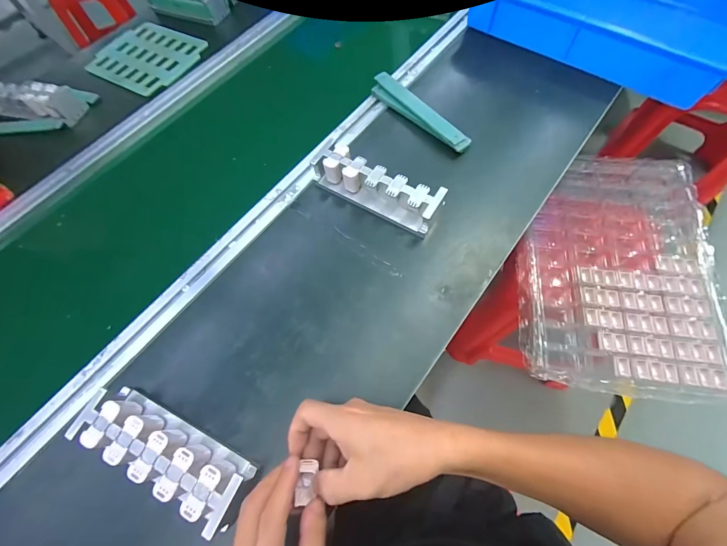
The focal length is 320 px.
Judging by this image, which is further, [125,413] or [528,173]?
[528,173]

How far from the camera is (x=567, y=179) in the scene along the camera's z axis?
73.6cm

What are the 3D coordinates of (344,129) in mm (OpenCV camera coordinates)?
(-32, -241, 531)

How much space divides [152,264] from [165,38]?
54.0 centimetres

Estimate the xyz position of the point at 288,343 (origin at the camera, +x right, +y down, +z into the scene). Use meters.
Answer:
(-0.093, 0.087, 0.389)

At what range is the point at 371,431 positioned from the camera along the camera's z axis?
261 mm

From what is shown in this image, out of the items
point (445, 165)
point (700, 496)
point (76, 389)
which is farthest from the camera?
point (445, 165)

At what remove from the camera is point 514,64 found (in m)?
0.60

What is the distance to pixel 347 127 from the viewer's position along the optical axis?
1.747 feet

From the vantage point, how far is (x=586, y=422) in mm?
958

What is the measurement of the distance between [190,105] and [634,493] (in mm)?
824

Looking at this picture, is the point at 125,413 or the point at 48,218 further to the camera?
the point at 48,218

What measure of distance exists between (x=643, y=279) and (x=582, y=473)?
1.784 feet

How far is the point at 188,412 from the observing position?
369 millimetres

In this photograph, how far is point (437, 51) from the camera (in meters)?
0.60

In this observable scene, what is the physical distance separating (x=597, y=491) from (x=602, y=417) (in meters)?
0.94

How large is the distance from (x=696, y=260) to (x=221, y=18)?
1110 mm

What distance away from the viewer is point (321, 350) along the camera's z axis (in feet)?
1.26

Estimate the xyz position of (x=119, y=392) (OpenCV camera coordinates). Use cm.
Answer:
(-28.2, 13.8, 36.4)

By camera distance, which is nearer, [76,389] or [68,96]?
[76,389]

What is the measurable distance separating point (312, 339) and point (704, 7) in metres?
0.90

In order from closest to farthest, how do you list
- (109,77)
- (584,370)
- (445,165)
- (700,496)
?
(700,496) → (445,165) → (584,370) → (109,77)

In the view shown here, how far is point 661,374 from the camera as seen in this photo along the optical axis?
557mm
